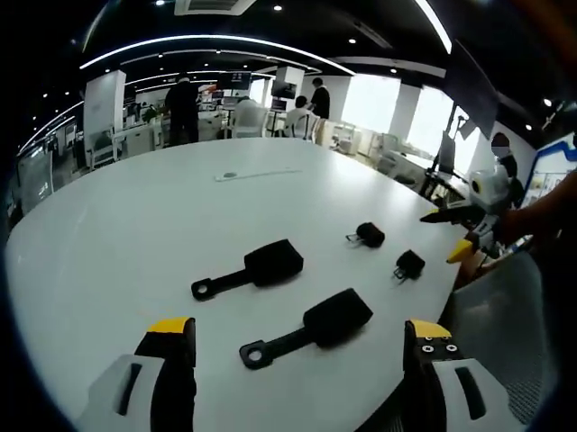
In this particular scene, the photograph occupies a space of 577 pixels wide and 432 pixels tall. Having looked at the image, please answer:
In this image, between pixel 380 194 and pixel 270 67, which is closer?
pixel 380 194

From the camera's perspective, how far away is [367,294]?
10.44 inches

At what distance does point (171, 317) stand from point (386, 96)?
5.514 m

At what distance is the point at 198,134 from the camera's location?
2248 millimetres

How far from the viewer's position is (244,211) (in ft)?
1.292

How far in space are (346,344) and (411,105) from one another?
5.194 meters

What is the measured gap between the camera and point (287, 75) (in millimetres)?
4310

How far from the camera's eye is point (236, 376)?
14.8cm

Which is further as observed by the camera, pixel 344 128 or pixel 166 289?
pixel 344 128

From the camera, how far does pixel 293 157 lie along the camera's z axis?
0.784m

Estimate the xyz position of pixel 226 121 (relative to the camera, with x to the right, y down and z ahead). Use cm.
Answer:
(-113.5, -175.0, 255.1)

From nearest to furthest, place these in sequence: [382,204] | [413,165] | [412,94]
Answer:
[382,204] < [413,165] < [412,94]

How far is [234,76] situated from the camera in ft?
7.568

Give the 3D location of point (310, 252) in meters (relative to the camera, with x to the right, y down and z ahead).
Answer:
(0.022, 0.038, 0.324)

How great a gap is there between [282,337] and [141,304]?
197 millimetres

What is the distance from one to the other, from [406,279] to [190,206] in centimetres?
46.5

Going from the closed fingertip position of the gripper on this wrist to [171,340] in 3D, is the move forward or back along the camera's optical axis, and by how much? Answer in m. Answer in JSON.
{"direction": "back", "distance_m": 0.050}

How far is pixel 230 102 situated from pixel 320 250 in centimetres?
324.8

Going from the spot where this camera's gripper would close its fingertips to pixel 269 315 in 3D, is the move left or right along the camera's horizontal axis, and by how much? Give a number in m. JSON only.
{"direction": "left", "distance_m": 0.039}

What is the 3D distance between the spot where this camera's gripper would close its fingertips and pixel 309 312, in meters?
0.098

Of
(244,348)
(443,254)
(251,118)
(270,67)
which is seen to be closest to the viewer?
(244,348)

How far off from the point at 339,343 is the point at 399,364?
0.300 feet

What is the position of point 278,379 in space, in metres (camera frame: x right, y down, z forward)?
(-0.020, 0.157, 0.155)

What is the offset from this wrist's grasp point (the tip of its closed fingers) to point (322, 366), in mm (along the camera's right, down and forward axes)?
(24, 95, 57)

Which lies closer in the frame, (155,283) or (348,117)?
(155,283)

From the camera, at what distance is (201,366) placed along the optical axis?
0.480 feet

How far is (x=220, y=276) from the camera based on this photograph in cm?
25.0
